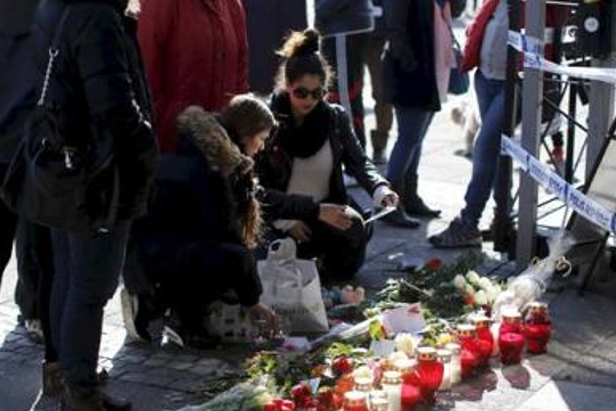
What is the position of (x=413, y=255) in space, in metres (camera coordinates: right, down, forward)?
(0.56, 0.27, 7.82)

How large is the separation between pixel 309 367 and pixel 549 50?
103 inches

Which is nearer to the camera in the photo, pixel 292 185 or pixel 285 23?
pixel 292 185

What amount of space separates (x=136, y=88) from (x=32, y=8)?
29.7 inches

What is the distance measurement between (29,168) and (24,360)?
1.40 m

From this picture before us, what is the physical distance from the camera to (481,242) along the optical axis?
26.4ft

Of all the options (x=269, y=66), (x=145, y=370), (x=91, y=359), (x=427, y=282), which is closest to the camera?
(x=91, y=359)

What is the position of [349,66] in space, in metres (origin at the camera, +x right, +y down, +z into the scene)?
(0.29, -0.98, 10.37)

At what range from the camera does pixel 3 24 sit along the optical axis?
17.4ft

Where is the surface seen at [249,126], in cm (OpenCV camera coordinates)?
(-24, -33, 608)

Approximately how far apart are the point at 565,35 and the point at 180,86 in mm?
2020

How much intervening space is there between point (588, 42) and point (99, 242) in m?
3.06

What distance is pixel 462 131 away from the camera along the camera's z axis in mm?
11852

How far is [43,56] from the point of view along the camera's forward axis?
5.05 meters

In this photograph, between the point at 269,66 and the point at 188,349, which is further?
the point at 269,66

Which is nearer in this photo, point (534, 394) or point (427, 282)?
point (534, 394)

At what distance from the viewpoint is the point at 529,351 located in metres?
6.00

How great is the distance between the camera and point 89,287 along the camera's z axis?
4.86 meters

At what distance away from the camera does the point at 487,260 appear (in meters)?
7.63

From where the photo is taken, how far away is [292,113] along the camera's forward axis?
703 centimetres

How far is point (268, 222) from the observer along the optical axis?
6.66m

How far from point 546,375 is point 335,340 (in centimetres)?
87

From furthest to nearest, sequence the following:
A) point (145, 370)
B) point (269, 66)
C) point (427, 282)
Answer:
point (269, 66) → point (427, 282) → point (145, 370)
